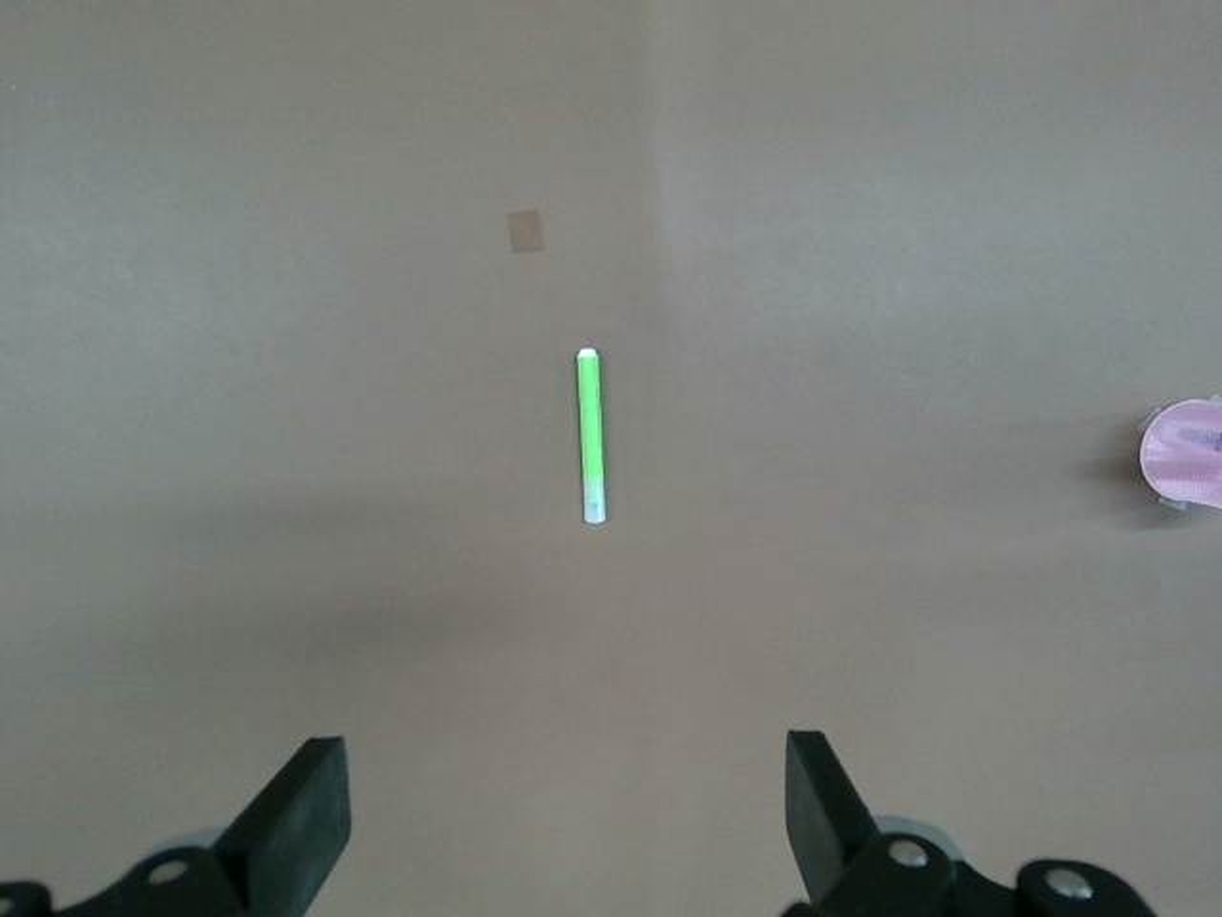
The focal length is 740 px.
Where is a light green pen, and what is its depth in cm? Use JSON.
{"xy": [587, 358], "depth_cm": 55.4}
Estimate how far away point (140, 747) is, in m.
0.590
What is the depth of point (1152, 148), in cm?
55.8
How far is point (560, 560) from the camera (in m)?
0.583
